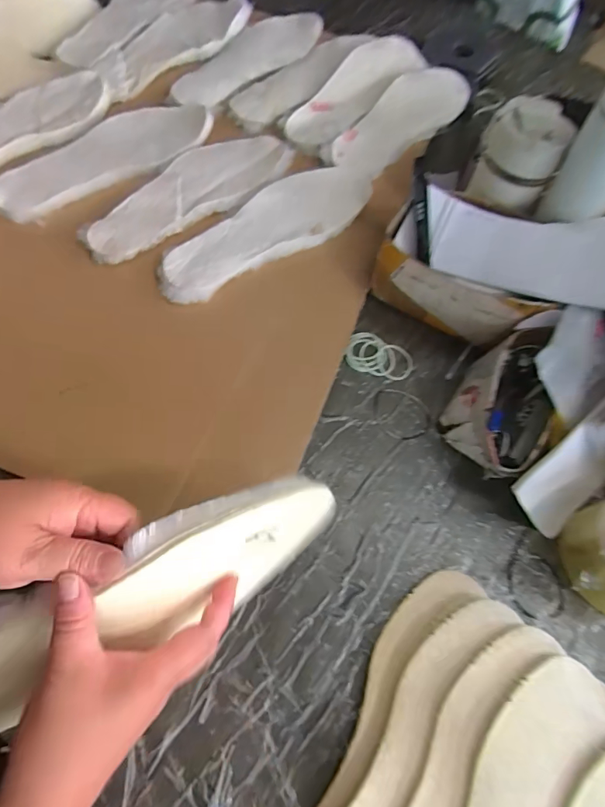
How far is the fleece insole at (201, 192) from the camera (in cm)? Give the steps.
Edge pixels: (84, 243), (285, 144)
Real size ≈ 27.5 cm
Size in the image = √((285 − 84)² + (243 − 144)²) = 224 px
Focal length ≈ 450 px
Distance from the camera = focal length × real size / size in the image = 450 × 27.5 / 224 = 55.2 cm
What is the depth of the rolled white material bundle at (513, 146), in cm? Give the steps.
Edge pixels: (549, 99), (487, 207)
Real size ≈ 14.0 cm
Size in the image = √((549 − 487)² + (207 − 99)²) = 125 px
Distance from the camera = focal length × real size / size in the image = 450 × 14.0 / 125 = 50.4 cm
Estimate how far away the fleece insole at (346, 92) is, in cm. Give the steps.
Edge pixels: (287, 139), (411, 41)
Real size ≈ 22.8 cm
Size in the image = √((411 − 287)² + (139 − 41)²) = 158 px
Distance from the camera = focal length × real size / size in the image = 450 × 22.8 / 158 = 64.9 cm
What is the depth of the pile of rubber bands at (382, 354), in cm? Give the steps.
Edge pixels: (347, 347), (413, 369)
Real size ≈ 8.0 cm
Size in the image = √((413 − 347)² + (369 − 347)²) = 70 px
Distance from the camera = focal length × real size / size in the image = 450 × 8.0 / 70 = 51.4 cm
